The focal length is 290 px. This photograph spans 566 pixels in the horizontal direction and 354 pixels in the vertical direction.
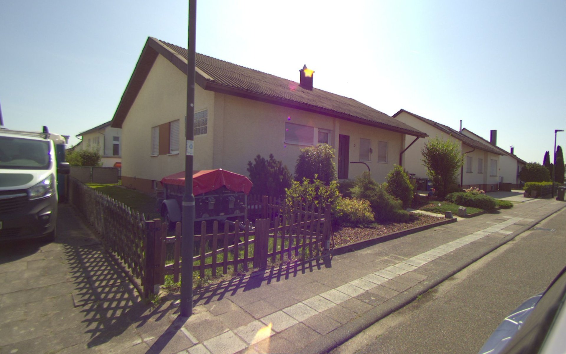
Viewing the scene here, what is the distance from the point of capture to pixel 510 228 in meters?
8.42

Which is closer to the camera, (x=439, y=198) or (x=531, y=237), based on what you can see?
(x=531, y=237)

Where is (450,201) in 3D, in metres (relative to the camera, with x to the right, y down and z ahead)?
(7.73, 1.20, 13.19)

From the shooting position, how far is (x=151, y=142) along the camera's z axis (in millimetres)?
13590

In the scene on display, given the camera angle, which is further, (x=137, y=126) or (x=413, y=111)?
(x=413, y=111)

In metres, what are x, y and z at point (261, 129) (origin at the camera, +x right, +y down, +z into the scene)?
(-0.62, -1.49, 10.27)

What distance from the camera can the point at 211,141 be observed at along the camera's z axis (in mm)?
9038

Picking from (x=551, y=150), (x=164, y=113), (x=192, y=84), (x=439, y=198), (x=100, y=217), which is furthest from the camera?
(x=551, y=150)

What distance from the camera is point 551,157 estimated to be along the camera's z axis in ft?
154

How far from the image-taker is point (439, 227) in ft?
25.9

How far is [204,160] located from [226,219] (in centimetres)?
314

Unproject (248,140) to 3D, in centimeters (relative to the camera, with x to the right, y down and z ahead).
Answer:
(-104, -108, 991)

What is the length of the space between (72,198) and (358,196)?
1033 centimetres

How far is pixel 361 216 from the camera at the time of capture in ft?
24.1

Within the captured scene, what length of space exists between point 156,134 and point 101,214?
6277 millimetres

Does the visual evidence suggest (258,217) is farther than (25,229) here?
Yes

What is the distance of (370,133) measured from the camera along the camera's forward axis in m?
15.7

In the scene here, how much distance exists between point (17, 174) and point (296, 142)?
8.30 m

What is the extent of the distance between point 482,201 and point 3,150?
15524mm

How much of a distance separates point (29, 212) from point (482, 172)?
109ft

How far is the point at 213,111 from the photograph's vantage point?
8957 mm

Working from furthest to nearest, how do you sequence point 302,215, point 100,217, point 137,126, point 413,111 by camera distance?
1. point 413,111
2. point 137,126
3. point 100,217
4. point 302,215

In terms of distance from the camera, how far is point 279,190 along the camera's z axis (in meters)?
8.10
